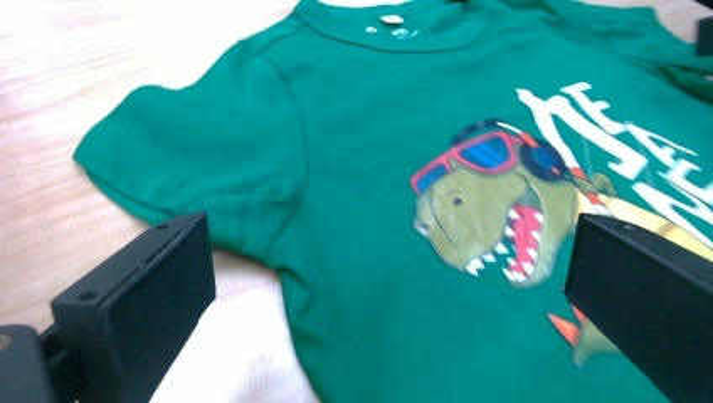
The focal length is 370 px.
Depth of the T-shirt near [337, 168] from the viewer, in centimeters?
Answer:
18.9 centimeters.
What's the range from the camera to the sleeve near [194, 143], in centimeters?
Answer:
18.6 centimeters.
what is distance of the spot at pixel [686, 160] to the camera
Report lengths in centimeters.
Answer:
22.2 centimeters.
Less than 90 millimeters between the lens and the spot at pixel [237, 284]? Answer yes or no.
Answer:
No.
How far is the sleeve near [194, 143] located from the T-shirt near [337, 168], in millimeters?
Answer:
74 millimeters.
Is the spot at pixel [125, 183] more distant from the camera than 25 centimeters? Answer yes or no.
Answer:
No.
